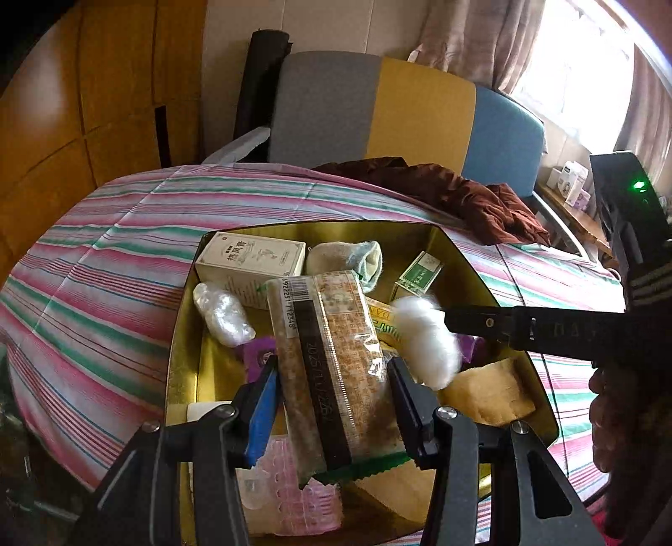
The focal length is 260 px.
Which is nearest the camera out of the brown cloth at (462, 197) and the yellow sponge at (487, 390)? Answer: The yellow sponge
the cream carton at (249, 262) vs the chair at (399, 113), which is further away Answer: The chair
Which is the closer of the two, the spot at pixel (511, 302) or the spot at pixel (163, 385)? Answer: The spot at pixel (163, 385)
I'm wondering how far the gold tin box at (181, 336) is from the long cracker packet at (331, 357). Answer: ~0.131m
